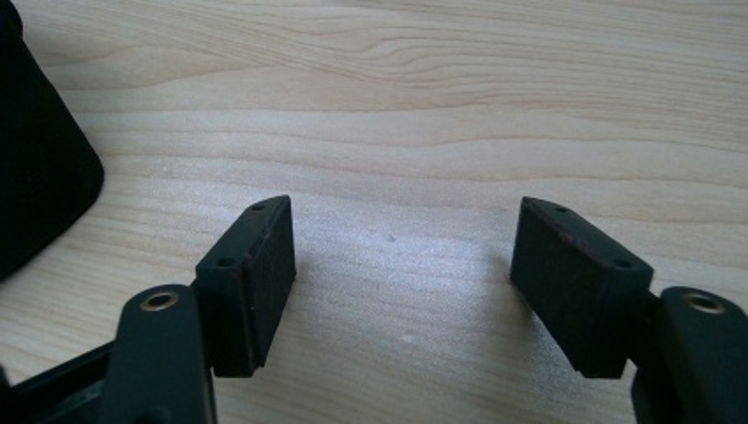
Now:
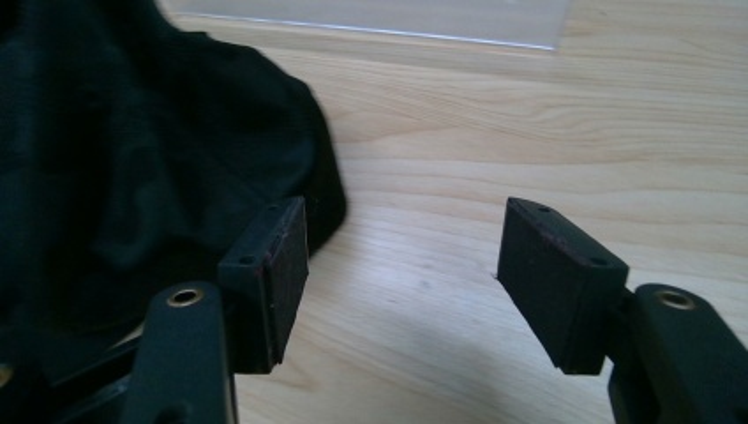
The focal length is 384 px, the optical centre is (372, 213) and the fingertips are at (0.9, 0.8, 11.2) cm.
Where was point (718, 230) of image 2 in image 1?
[558, 185]
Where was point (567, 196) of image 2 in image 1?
[393, 151]
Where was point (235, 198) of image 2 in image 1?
out of view
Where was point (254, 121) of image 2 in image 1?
out of view
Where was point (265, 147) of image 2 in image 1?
out of view
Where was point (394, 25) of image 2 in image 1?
out of view
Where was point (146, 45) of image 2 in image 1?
out of view
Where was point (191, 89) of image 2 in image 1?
out of view
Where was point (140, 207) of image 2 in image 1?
out of view
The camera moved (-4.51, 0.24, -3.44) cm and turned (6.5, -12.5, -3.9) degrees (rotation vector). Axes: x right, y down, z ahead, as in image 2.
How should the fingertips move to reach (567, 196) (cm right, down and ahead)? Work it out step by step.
Same point in image 1: (393, 151)
Lens distortion: small
Corrected for the turn = (393, 151) rotated by (-6.5, 12.5, 3.9) degrees = (482, 198)
Shift in x = 482 - 567 = -85 px
Pixels from centre = 482 - 372 = 110 px
Depth = (focal length * move right - pixels from centre * move ahead) / shift = (384 * (-4.51) - 110 * (-3.44)) / (-85) = (-1731.84 - (-378.4)) / (-85) = -1353.44 / (-85) = 15.9 cm
Right of the camera = (x - centre x) * depth / focal length = (567 - 372) * 15.9 / 384 = 8.1 cm
Down from the camera = (y - centre y) * depth / focal length = (196 - 213) * 15.9 / 384 = -0.7 cm
From the fingertips = (right, down, depth) - fingertips = (8.1, -0.7, 15.9) - (0.9, 0.8, 11.2) = (7.2, -1.5, 4.7) cm
Is that point where the fingertips would close? no
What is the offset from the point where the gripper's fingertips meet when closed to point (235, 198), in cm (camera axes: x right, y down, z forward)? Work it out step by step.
Same point in image 1: out of view, so can't triangulate
Depth by eye ~ 12.4 cm
Right of the camera = (x - centre x) * depth / focal length = (235 - 372) * 12.4 / 384 = -4.4 cm
Down from the camera = (y - centre y) * depth / focal length = (198 - 213) * 12.4 / 384 = -0.5 cm
From the fingertips = (right, down, depth) - fingertips = (-4.4, -0.5, 12.4) - (0.9, 0.8, 11.2) = (-5.3, -1.3, 1.2) cm
Is that point where the fingertips would close? no
